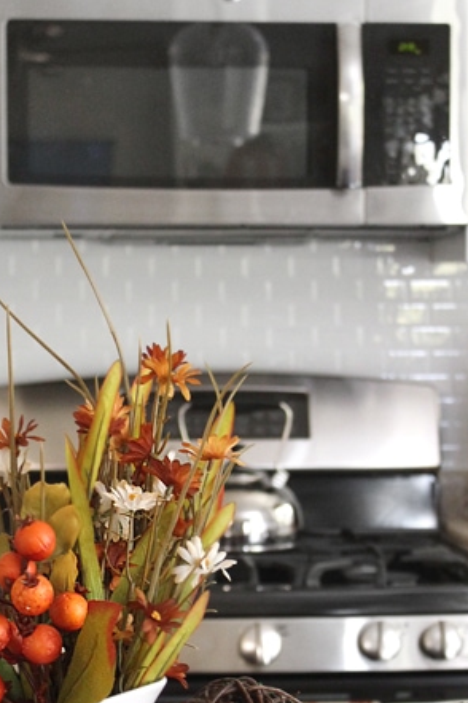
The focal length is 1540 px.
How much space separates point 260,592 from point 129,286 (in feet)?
3.10

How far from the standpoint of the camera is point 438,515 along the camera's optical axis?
9.94ft

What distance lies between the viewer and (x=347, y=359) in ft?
10.3

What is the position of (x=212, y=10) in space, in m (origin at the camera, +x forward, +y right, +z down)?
(2.72, -0.04, -0.59)

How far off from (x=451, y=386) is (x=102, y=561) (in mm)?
2256

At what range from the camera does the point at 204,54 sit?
2724mm

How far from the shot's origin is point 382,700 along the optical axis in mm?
2349

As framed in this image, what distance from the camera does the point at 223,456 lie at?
0.95 metres

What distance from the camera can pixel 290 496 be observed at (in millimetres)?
2764

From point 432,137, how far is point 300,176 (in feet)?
0.81

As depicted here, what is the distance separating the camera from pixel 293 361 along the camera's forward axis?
10.2 ft

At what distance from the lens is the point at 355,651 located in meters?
2.33

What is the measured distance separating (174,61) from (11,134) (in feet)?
1.02

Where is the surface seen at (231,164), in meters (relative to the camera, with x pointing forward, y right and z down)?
(2.72, 0.00, -0.32)

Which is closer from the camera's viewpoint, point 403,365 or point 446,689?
point 446,689

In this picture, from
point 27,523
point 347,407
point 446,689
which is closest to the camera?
point 27,523

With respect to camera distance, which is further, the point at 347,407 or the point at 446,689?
the point at 347,407

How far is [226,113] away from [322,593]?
0.89 metres

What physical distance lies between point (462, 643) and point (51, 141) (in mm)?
1107

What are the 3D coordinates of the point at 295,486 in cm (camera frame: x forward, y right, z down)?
(298, 12, 26)

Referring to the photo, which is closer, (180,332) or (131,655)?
(131,655)

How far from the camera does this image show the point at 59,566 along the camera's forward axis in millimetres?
895

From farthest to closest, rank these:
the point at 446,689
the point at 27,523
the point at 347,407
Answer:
1. the point at 347,407
2. the point at 446,689
3. the point at 27,523
